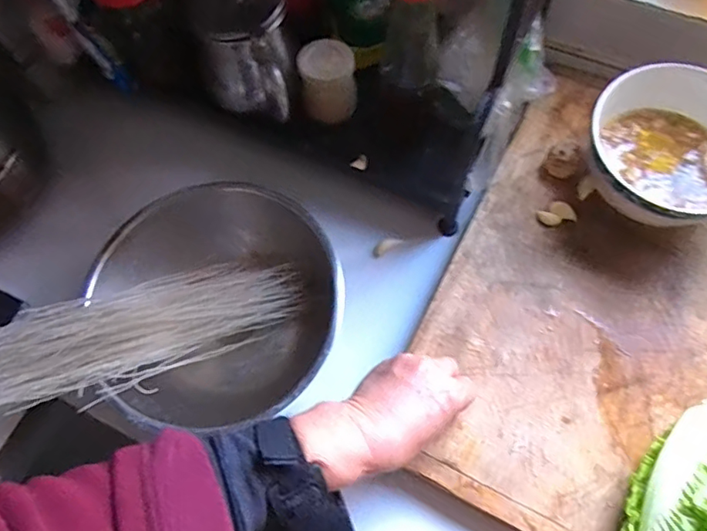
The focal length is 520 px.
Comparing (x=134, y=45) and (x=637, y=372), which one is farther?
(x=134, y=45)

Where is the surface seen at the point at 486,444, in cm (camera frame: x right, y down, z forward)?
(11.2, 15.0, 43.8)

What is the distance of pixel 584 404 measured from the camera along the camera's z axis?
448 millimetres

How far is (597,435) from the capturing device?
0.437 meters

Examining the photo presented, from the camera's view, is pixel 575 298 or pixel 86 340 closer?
pixel 86 340

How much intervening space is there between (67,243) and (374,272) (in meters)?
0.345

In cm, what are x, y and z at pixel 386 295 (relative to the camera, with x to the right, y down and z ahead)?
(3.4, 3.0, 53.1)

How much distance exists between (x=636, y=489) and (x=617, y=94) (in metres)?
0.336

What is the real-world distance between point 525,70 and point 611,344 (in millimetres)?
259

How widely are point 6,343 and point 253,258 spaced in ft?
0.735

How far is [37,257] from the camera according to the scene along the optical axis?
1.865ft

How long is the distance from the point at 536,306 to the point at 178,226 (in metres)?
0.344

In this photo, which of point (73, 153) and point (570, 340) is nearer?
point (570, 340)

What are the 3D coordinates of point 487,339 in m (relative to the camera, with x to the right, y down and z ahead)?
(0.121, 0.067, 0.472)

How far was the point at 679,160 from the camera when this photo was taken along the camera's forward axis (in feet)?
1.643

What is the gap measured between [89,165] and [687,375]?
63.7 centimetres

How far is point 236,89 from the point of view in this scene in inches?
21.42

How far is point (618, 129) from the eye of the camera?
20.02 inches

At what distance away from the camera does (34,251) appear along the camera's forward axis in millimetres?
565

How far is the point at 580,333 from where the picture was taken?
47.2 cm

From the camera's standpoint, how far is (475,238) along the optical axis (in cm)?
51.2

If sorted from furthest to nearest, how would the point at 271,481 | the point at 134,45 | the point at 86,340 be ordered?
the point at 134,45
the point at 86,340
the point at 271,481

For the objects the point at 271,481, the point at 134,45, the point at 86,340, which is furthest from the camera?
the point at 134,45
